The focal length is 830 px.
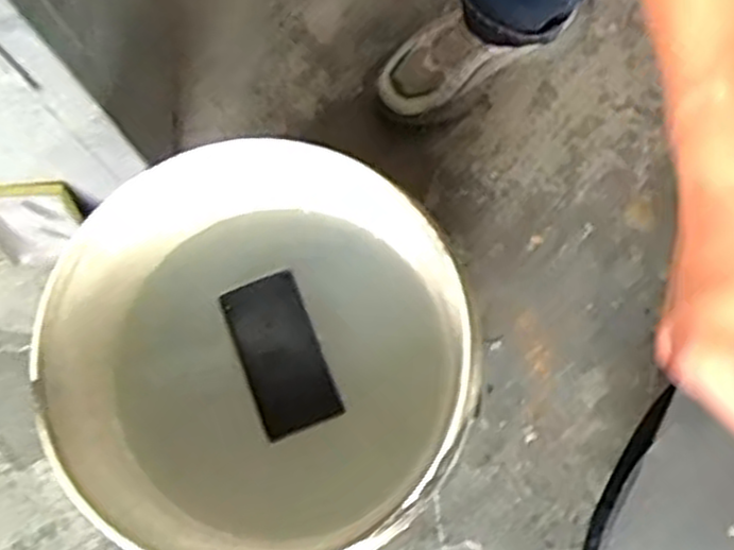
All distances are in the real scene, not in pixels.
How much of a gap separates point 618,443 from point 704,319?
58.8 centimetres

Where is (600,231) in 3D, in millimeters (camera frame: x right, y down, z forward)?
(259, -48, 910)

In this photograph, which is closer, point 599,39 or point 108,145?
point 108,145

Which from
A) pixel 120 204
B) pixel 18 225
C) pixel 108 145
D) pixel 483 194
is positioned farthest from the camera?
pixel 483 194

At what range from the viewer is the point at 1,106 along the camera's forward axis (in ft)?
2.13

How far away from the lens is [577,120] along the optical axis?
3.091 ft

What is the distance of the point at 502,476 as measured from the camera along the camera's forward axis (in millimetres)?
860

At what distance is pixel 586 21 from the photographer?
0.95 m

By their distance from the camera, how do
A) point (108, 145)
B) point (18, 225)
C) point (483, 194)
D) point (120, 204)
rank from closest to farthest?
point (120, 204), point (108, 145), point (18, 225), point (483, 194)

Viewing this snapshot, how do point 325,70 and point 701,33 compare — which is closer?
point 701,33

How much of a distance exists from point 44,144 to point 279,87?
1.006 feet

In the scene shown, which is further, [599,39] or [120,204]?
[599,39]

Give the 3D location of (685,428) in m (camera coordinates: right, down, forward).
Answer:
(0.254, 0.122, 0.651)

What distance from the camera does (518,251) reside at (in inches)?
35.84

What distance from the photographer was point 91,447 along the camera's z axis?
0.61 meters

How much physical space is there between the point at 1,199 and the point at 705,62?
2.264 feet

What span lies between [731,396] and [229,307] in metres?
0.45

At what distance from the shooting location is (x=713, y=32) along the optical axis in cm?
30.1

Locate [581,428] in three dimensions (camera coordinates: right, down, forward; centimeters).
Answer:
(22.8, 16.3, 87.3)

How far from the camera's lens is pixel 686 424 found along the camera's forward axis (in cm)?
65.2

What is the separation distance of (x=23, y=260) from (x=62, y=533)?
0.948ft

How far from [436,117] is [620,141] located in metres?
0.21

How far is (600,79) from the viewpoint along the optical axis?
0.95m
